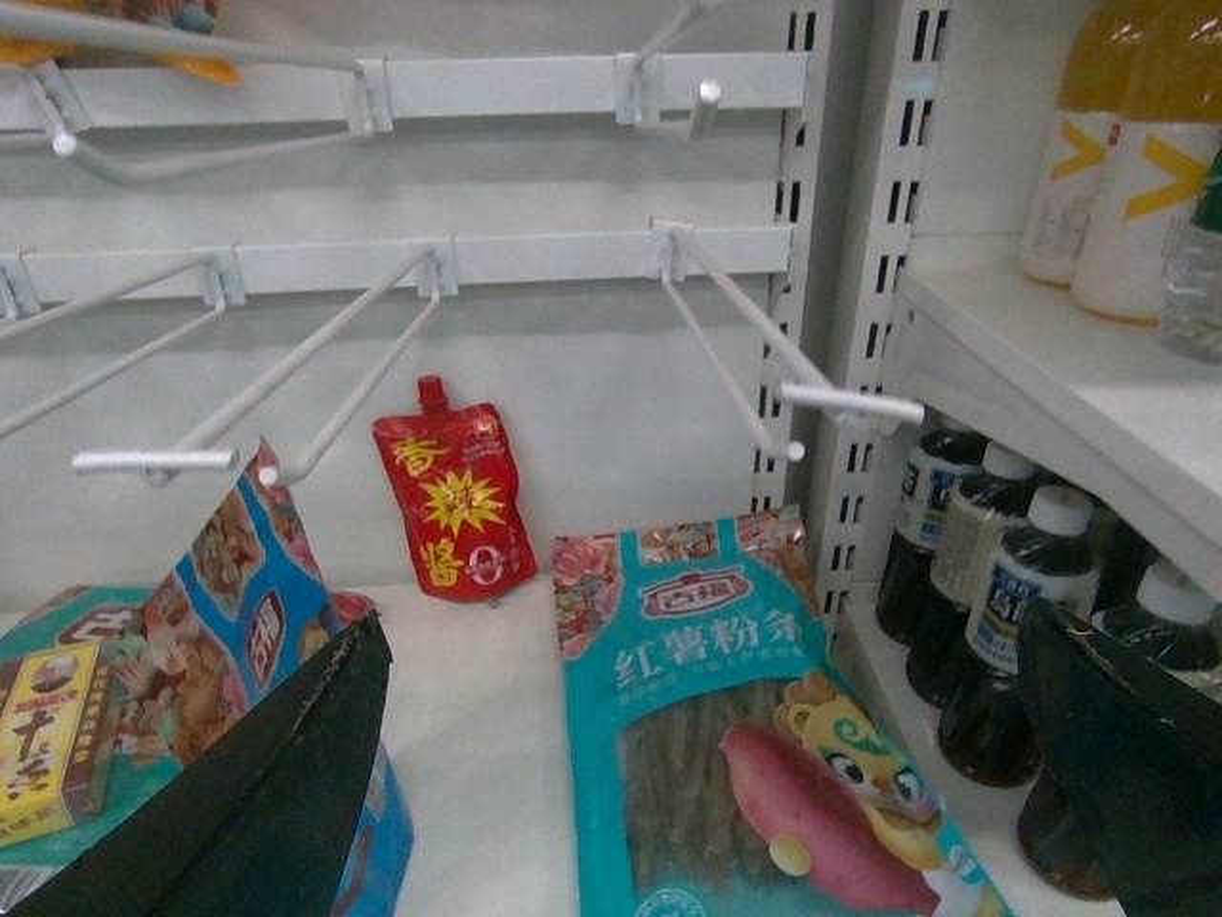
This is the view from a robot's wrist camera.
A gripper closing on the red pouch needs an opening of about 88 mm.
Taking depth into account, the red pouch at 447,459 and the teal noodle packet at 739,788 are 302 mm apart.
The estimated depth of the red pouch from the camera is 557 mm.
